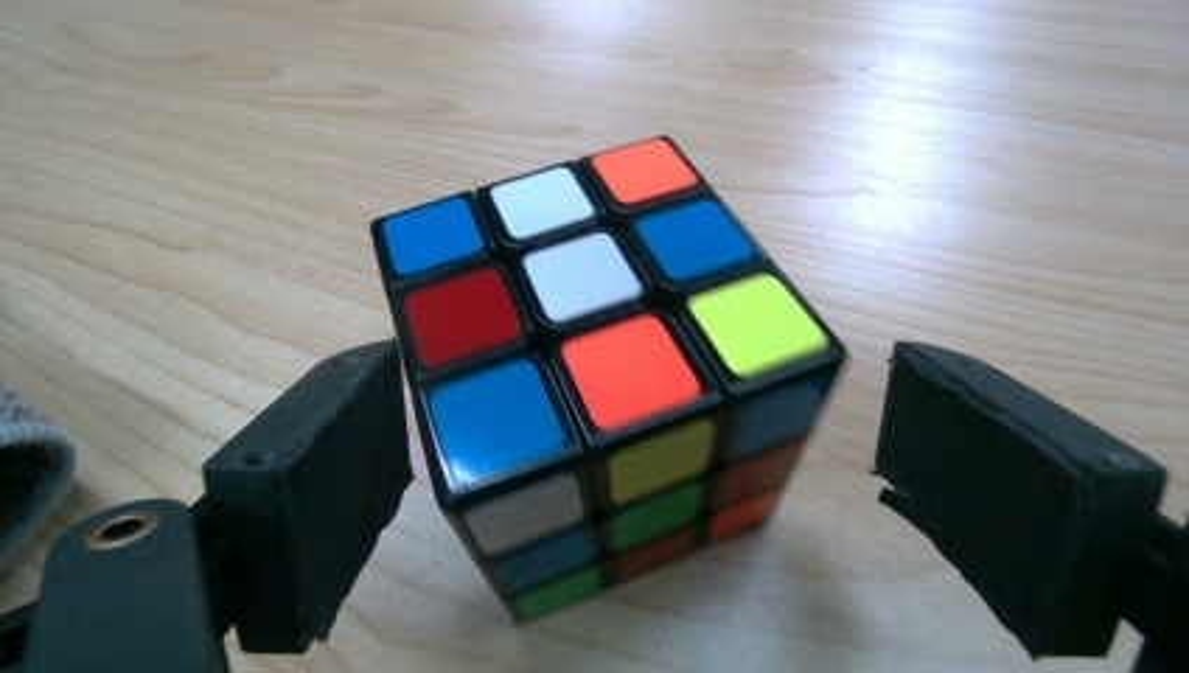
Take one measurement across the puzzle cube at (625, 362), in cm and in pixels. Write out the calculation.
Actual span ~ 4.9 cm
Opposite edges: (420, 431), (803, 303)
Apparent span = sqrt((803 - 420)**2 + (431 - 303)**2) = 404 px
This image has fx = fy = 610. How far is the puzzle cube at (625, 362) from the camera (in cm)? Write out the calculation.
Depth = focal length * actual span / apparent span = 610 * 4.9 / 404 = 7.4 cm
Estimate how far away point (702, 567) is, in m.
0.120
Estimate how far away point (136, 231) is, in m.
0.194
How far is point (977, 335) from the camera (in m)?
0.150
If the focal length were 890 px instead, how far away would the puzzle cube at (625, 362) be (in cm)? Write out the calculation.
Depth = focal length * actual span / apparent span = 890 * 4.9 / 404 = 10.8 cm
